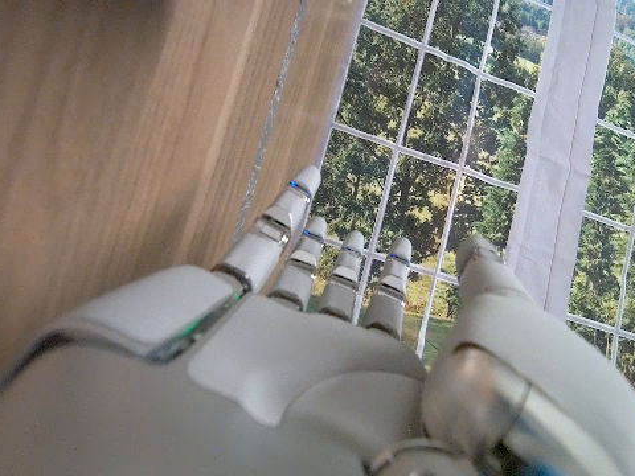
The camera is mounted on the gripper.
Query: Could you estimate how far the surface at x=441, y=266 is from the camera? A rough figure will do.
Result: 530 mm
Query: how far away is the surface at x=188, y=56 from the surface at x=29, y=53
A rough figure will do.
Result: 78 mm
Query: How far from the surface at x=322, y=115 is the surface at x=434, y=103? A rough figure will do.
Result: 232 mm
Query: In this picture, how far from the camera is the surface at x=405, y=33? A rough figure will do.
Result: 580 mm
